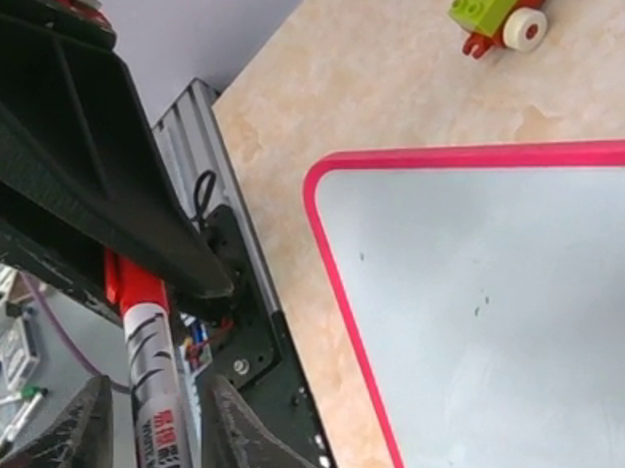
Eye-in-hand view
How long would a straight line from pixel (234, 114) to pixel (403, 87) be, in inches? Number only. 9.0
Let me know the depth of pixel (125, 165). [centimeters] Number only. 17.2
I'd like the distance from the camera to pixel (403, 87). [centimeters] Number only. 60.7
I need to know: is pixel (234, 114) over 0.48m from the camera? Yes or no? Yes.
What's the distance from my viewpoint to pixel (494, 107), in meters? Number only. 0.537
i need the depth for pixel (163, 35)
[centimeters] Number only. 79.1
